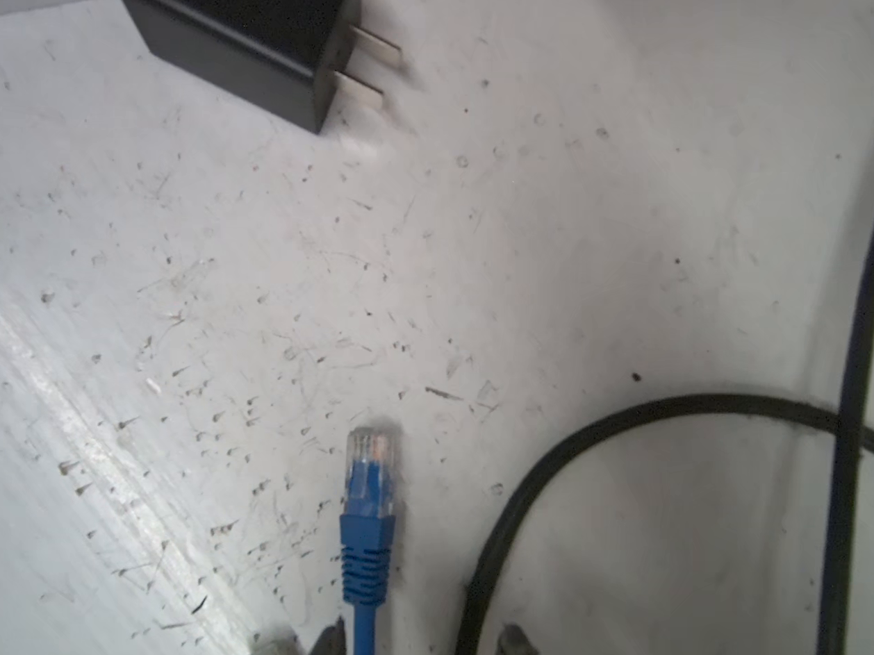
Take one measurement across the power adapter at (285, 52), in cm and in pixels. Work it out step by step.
True size ~ 6.8 cm
Opposite edges: (153, 52), (400, 52)
Apparent size = 400 - 153 = 247 px
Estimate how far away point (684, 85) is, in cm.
15.8
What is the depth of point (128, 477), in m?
0.12
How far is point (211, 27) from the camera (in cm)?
11.0
